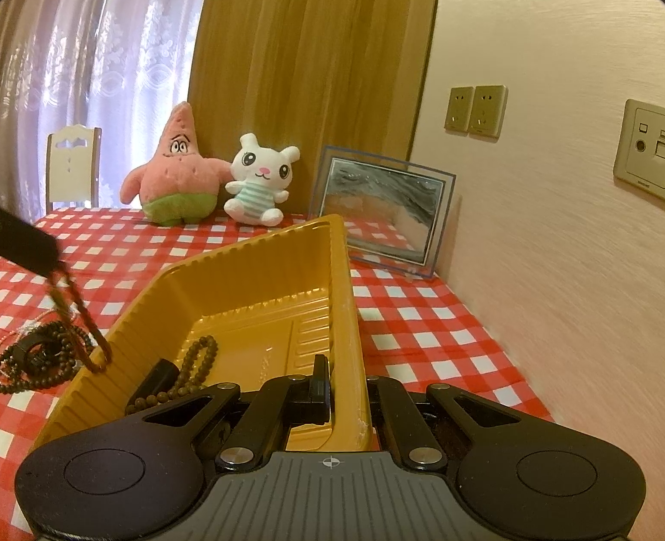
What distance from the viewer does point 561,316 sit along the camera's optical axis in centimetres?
27.9

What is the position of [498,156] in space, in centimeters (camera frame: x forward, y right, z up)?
(39.8, 23.8, 16.7)

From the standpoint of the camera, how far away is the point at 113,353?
189mm

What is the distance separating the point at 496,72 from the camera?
0.379 metres

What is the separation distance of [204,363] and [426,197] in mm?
401

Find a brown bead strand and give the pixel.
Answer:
(80, 315)

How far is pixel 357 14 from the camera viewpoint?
1.723ft

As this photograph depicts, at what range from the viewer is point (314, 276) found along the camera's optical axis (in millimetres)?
289

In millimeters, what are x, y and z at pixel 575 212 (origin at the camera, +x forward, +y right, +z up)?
(266, 257, 65)

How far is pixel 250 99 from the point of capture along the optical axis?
58.6cm

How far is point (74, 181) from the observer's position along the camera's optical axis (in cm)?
116.3

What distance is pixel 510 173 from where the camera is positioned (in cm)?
37.5

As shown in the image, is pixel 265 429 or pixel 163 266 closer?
pixel 265 429

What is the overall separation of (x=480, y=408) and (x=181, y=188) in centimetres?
57.9

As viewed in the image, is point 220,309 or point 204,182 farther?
point 204,182

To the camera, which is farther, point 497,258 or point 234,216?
point 234,216

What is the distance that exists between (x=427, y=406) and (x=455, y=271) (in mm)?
461

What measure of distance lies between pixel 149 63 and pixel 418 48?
1.266 metres
